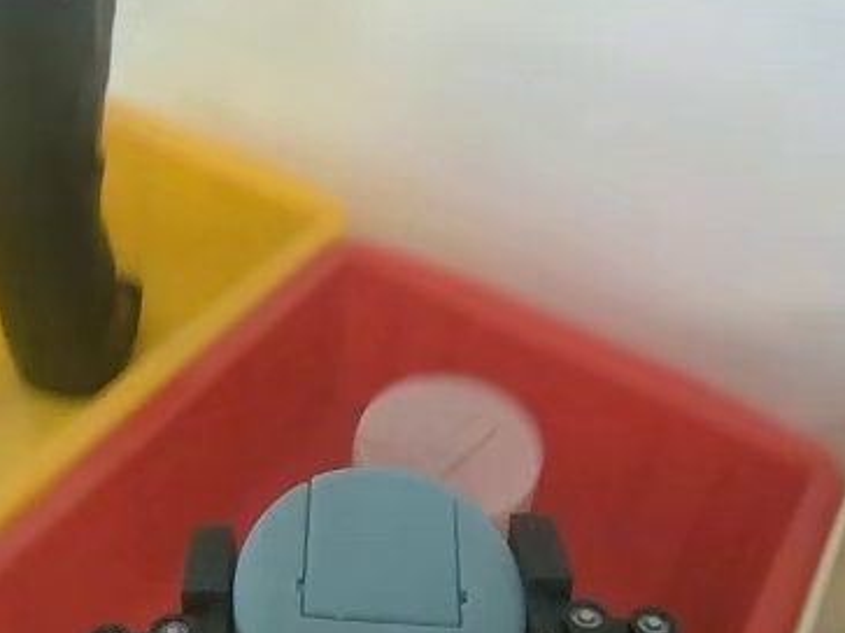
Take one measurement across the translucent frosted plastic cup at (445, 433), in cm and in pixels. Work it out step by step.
Real size ≈ 4.8 cm
Edges: (370, 400), (538, 474)
Apparent size = sqrt((538 - 370)^2 + (474 - 400)^2) = 184 px
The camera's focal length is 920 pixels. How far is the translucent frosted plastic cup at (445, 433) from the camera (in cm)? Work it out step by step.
Distance from the camera = focal length * real size / apparent size = 920 * 4.8 / 184 = 24.0 cm
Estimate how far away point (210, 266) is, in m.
0.37
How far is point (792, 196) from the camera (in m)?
0.26
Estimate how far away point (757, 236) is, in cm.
27.8
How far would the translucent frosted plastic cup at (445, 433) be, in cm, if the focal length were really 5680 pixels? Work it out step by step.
Distance from the camera = focal length * real size / apparent size = 5680 * 4.8 / 184 = 148.2 cm
